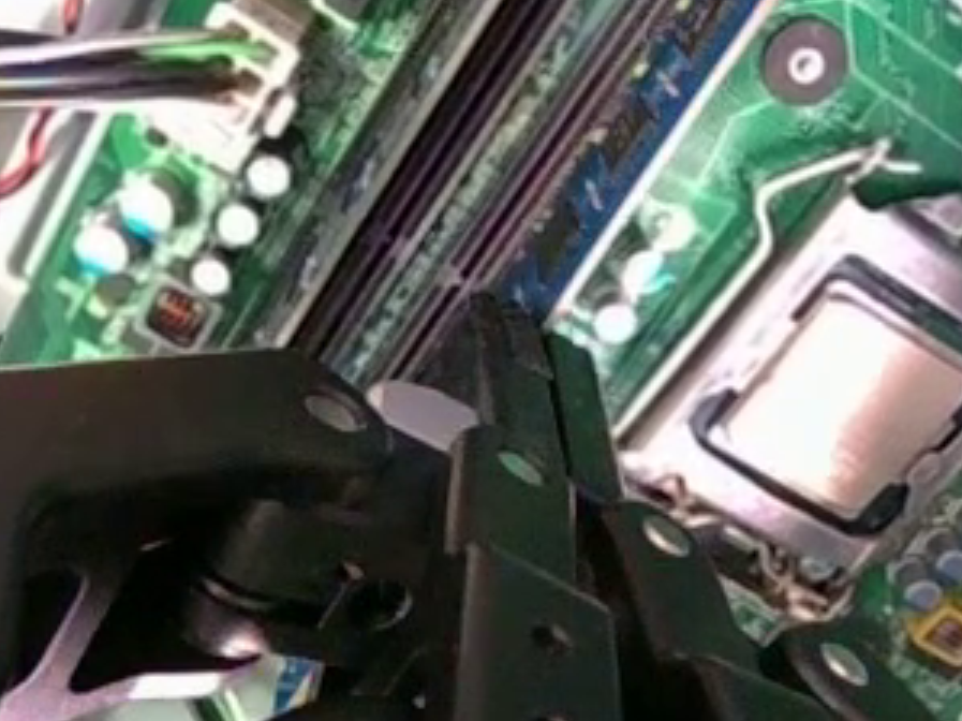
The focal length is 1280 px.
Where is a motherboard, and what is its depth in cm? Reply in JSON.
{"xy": [928, 82], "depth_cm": 17.8}
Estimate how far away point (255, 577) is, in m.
0.115
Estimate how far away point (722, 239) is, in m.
0.191
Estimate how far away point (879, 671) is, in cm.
12.5
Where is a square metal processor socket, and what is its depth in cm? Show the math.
Position in the image: (857, 394)
Edges: (788, 489), (909, 323)
Apparent size = √((909 - 788)² + (489 - 323)²) = 205 px
Real size ≈ 3.2 cm
Depth = focal length × real size / apparent size = 1280 × 3.2 / 205 = 20.0 cm
